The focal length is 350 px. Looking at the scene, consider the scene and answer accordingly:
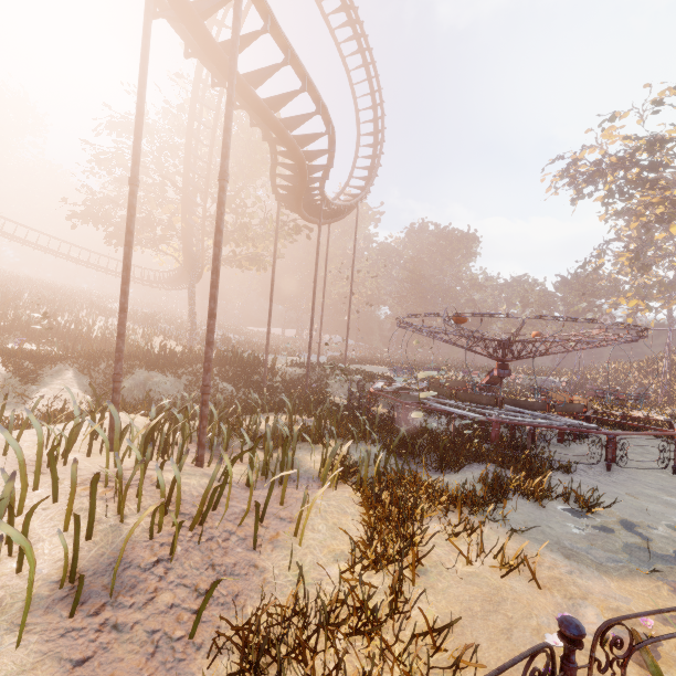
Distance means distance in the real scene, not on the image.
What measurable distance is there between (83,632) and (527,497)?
7.06 m

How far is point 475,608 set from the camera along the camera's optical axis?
3.84m

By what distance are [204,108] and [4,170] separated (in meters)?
59.6

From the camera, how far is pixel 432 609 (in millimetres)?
3765

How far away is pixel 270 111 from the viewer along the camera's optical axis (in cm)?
939

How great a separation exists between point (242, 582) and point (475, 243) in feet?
245

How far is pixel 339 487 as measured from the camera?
23.4ft

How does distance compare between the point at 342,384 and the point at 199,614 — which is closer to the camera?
the point at 199,614

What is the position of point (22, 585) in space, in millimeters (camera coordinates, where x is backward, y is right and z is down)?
(-3280, -2935, 2312)

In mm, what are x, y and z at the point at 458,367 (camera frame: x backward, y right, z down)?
(-41677, 14319, 3498)

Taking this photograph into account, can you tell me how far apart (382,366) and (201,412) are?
94.4 feet

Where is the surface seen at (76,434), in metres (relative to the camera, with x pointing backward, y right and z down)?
(-6.30, -4.65, 1.73)

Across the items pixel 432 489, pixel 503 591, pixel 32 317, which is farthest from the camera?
pixel 32 317

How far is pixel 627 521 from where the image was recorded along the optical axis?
6.29m

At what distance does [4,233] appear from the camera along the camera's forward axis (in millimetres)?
34820

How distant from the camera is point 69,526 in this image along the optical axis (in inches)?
165

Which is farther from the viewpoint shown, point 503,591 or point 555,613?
point 503,591

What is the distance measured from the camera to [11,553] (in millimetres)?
3641

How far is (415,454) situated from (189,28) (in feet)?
35.4

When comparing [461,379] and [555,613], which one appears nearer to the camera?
[555,613]

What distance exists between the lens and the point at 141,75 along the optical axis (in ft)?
23.8

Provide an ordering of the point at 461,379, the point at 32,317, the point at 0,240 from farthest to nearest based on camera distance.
the point at 0,240
the point at 461,379
the point at 32,317

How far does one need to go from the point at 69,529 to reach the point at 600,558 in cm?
708
